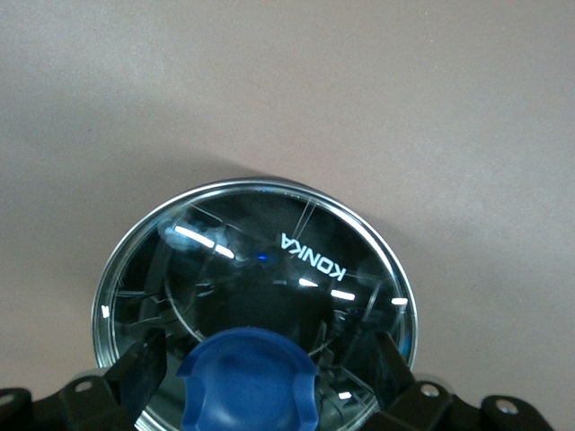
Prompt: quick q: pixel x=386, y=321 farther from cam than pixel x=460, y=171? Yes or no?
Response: no

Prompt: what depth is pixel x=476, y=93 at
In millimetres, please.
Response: 246 mm

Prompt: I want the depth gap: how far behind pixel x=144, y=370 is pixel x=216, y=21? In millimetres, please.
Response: 107 mm

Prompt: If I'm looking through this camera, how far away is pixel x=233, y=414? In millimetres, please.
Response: 143 mm

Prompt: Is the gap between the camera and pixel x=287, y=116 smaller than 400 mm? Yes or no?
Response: yes

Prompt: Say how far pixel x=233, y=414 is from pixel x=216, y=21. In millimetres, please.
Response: 235 mm

